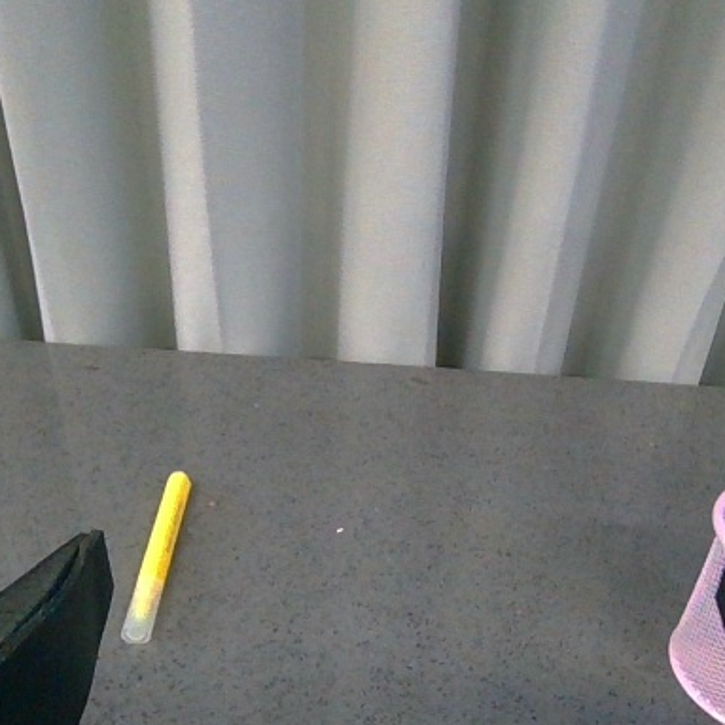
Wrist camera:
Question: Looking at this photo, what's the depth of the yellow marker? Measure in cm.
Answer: 43.5 cm

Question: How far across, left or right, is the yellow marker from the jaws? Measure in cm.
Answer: left 11.3 cm

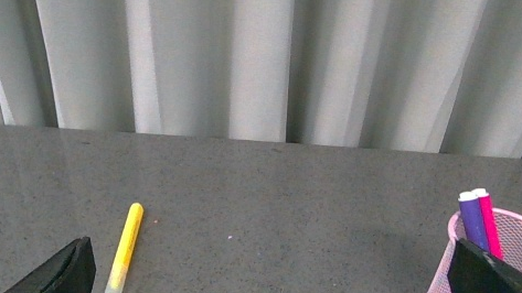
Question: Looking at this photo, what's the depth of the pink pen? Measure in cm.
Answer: 33.9 cm

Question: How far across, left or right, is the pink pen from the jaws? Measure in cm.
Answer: right 19.1 cm

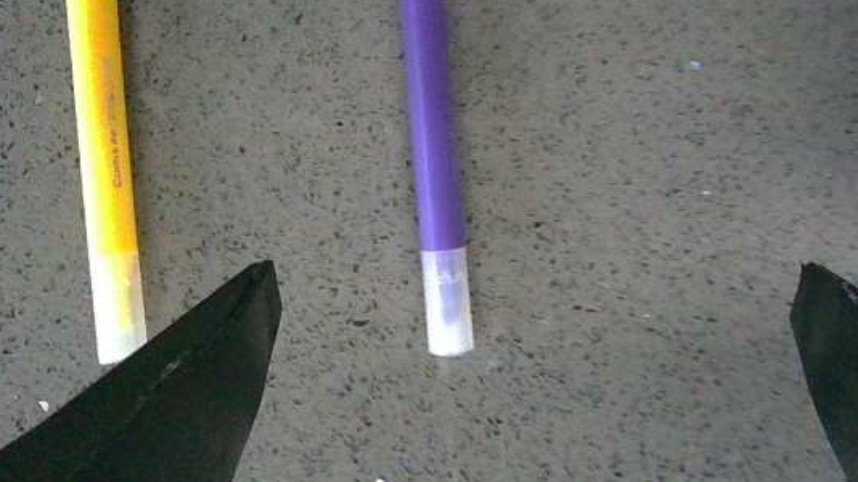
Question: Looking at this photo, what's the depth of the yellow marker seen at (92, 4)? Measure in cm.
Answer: 21.9 cm

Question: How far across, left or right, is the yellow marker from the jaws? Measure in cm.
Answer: left 13.9 cm

